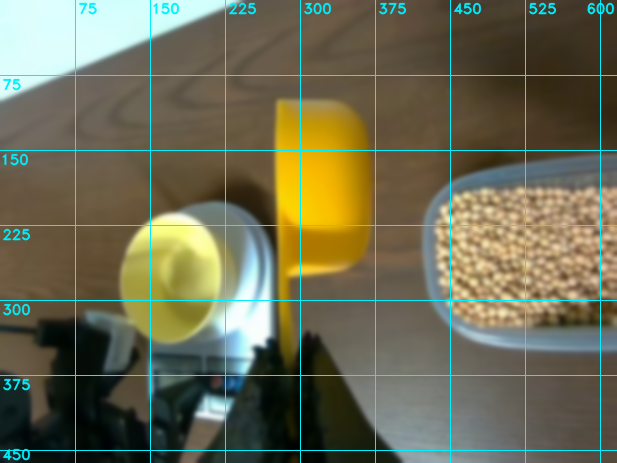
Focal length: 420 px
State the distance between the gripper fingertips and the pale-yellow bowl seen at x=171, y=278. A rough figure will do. 35 cm
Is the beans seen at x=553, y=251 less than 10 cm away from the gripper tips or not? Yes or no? no
